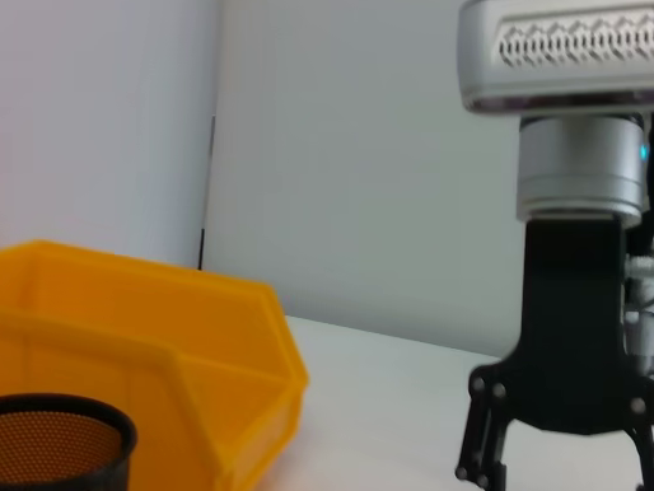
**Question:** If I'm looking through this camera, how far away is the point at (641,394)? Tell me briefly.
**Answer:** About 32.4 cm.

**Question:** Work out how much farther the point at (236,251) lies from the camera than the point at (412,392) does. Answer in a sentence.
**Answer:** The point at (236,251) is 22.5 cm farther back.

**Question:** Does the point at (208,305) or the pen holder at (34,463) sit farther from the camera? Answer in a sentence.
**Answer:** That would be the point at (208,305).

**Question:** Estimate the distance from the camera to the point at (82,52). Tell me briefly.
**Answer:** 63.2 cm, roughly.

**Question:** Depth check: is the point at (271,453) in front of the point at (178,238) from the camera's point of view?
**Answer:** yes

